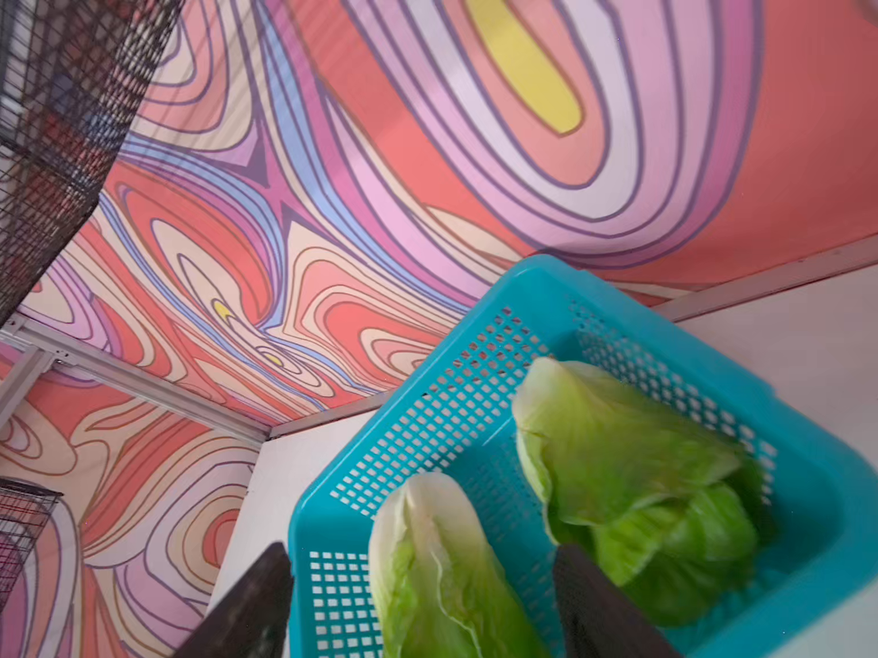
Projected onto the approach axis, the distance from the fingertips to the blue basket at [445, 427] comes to 25.5 cm.
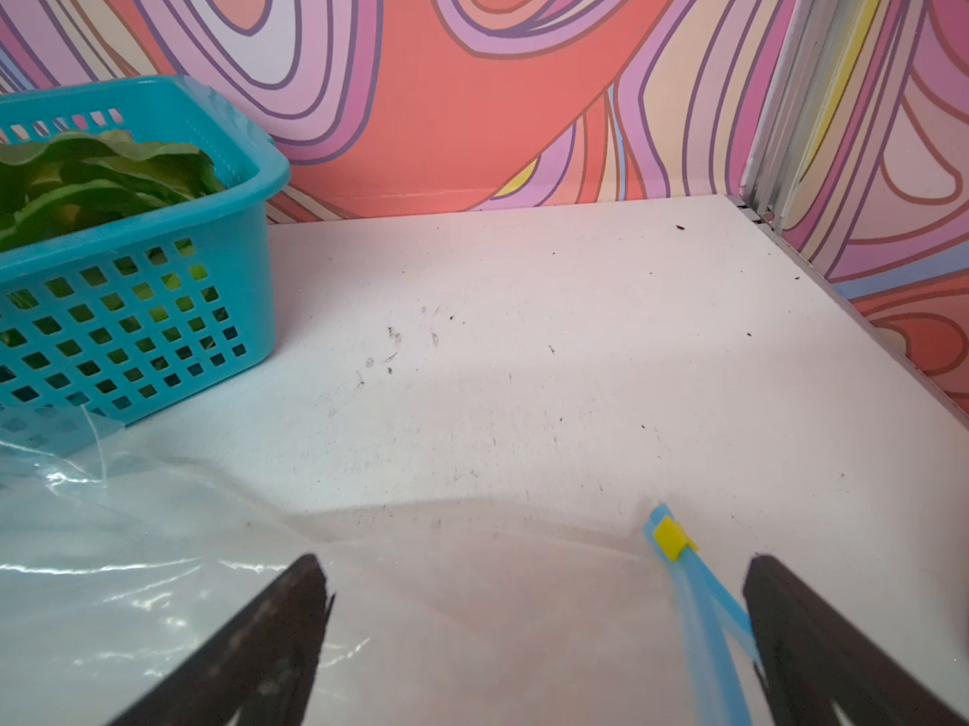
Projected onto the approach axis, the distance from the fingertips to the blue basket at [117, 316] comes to 11.2 cm.
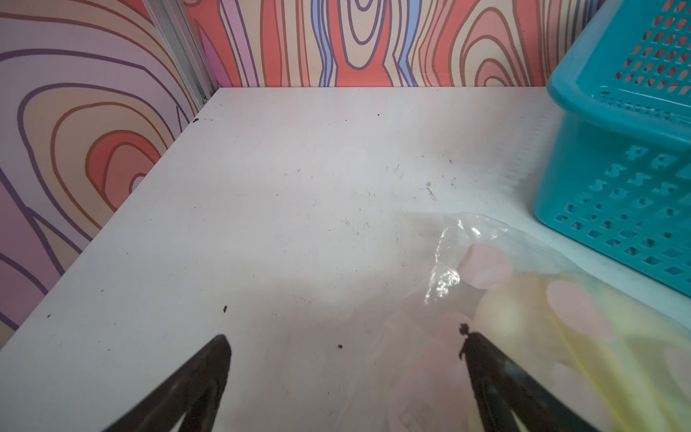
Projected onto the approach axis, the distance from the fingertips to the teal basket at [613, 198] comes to 7.7 cm.
